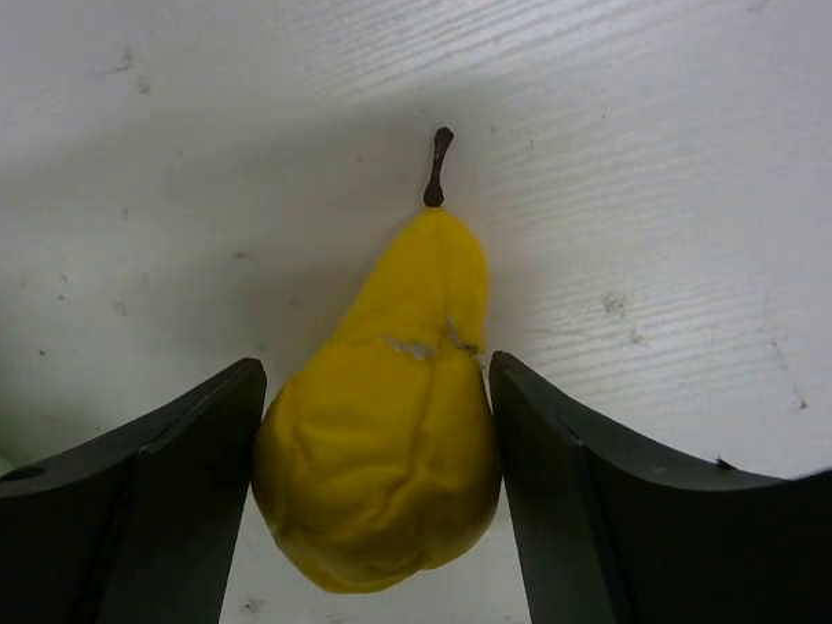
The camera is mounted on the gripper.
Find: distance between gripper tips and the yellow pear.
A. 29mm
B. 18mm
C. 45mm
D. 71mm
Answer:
C
